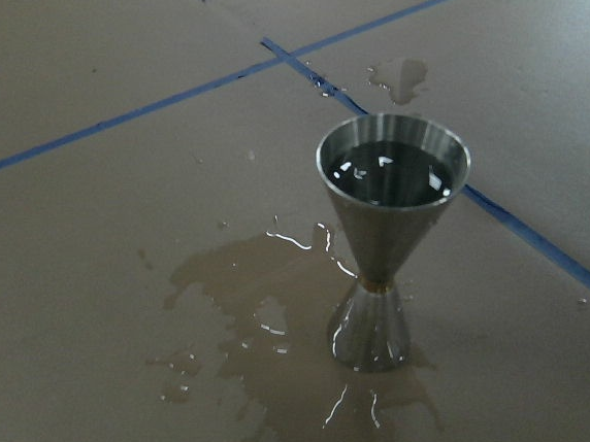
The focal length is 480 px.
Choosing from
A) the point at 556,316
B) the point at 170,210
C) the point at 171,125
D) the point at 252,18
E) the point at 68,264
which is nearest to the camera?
the point at 556,316

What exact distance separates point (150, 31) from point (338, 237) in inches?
11.66

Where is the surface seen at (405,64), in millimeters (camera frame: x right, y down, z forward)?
(94, -133, 408)

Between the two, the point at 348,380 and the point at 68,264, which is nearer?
the point at 348,380

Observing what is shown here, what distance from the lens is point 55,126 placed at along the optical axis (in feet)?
1.22

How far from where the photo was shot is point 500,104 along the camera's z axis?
0.37 m

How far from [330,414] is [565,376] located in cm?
11.9

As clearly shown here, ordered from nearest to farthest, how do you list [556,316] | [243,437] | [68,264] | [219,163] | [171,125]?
[243,437] < [556,316] < [68,264] < [219,163] < [171,125]

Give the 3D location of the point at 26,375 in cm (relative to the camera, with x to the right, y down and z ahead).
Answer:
(-13.8, 7.9, 24.6)

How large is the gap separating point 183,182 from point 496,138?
225 mm

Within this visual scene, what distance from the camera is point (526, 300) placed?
0.860 ft

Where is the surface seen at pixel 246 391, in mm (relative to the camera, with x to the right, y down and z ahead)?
(-24, 85, 237)

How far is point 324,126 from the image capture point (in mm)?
362

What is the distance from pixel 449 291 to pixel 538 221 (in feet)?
0.27

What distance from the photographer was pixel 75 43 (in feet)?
1.47

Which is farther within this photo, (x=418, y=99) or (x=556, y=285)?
(x=418, y=99)

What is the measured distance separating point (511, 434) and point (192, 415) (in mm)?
151

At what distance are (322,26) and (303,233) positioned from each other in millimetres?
242

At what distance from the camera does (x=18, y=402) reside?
0.779 ft

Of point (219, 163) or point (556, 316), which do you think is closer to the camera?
point (556, 316)

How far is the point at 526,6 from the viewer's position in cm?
45.7

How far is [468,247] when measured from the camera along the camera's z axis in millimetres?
285

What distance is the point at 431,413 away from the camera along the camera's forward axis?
0.741 feet
